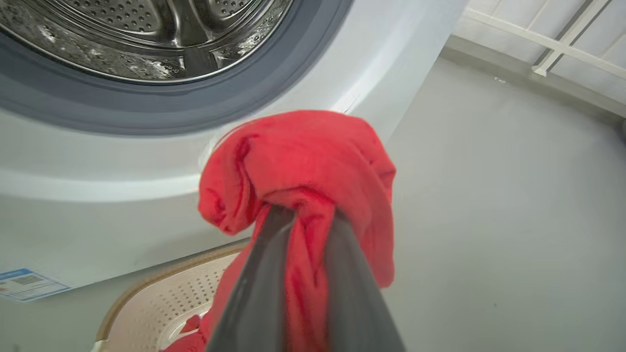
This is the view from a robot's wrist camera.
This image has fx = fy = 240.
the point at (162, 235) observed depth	0.369m
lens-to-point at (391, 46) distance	0.268m
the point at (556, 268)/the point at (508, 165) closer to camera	the point at (556, 268)
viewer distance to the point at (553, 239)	0.639m
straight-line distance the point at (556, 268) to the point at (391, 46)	0.736m
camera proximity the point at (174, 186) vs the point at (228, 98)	the point at (228, 98)
